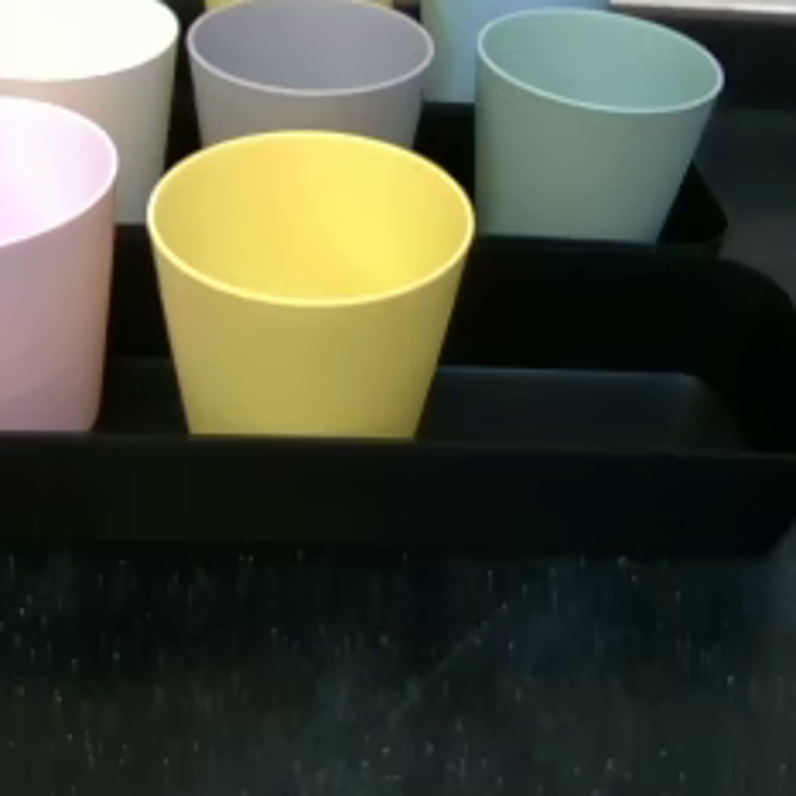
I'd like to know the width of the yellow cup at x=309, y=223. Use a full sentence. A gripper closing on the yellow cup at x=309, y=223 needs an opening of about 6.6 cm.
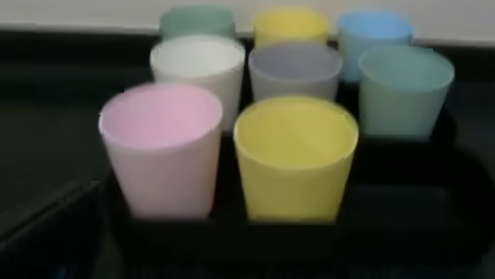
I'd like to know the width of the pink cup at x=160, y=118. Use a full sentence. A gripper closing on the pink cup at x=160, y=118 needs an opening of about 6.5 cm.
